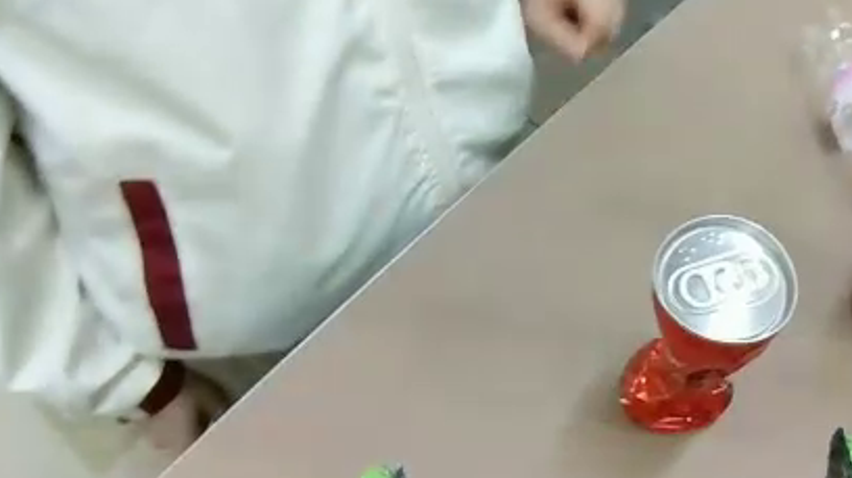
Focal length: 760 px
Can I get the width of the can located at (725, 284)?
Approximately 4.1 cm.
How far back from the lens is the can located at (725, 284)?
It's roughly 25.6 cm from the lens.
